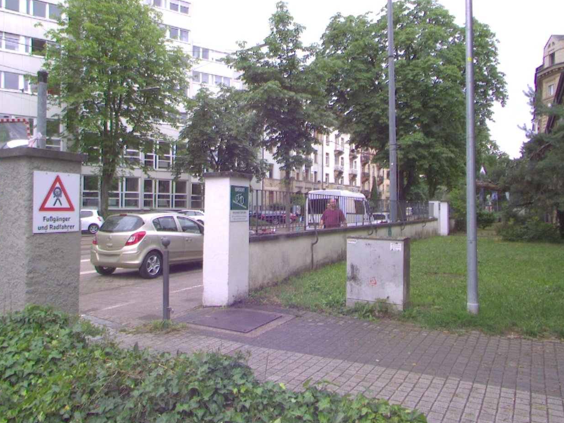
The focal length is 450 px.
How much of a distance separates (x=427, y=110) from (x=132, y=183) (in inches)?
1141

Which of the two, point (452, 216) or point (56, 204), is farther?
point (452, 216)

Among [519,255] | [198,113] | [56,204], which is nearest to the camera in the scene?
[56,204]

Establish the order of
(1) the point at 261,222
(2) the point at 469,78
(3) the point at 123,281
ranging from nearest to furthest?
(2) the point at 469,78, (1) the point at 261,222, (3) the point at 123,281

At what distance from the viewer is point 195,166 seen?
139 ft

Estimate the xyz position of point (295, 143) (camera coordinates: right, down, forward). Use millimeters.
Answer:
(532, -2615, 17813)

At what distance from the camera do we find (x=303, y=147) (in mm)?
17562

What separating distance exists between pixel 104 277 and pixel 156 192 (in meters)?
35.2

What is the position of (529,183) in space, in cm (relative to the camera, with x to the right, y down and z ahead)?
(910, -101, 1688)

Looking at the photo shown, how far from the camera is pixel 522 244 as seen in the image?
17.1 m

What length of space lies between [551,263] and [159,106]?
76.7ft

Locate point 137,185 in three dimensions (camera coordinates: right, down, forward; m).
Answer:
(-13.86, -2.43, 42.59)

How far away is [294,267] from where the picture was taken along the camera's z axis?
331 inches

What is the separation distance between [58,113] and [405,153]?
84.2 ft

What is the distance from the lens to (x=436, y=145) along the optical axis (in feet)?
87.6

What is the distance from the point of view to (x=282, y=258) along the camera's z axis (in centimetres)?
800

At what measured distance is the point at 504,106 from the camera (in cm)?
3234

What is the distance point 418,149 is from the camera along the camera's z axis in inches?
1116

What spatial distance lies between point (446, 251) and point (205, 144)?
27.3 metres

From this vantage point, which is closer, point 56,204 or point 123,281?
point 56,204

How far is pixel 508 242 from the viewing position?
1787cm

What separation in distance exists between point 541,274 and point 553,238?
31.2ft

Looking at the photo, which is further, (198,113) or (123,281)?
(198,113)
